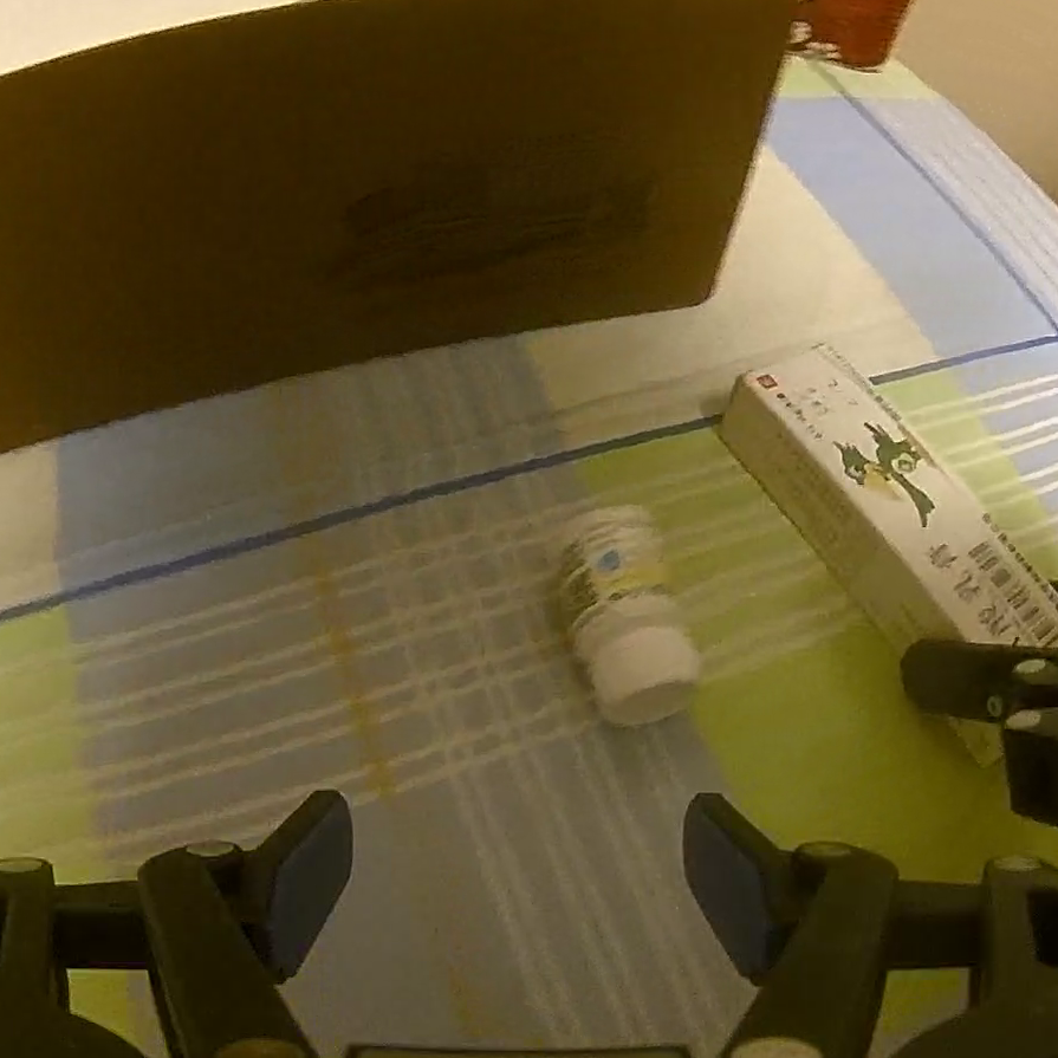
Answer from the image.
Looking at the image, the small white bottle at column 631, row 642 is positioned relative to the brown cardboard box at column 144, row 130 in this vertical direction: down.
Since the brown cardboard box at column 144, row 130 won't move, the small white bottle at column 631, row 642 must go to the left in the image to meet it.
In the photo, the long white carton at column 900, row 531 appears, relative to the brown cardboard box at column 144, row 130, more to the right.
The brown cardboard box at column 144, row 130 is the target; the vertical direction the long white carton at column 900, row 531 needs to travel in the image is up.
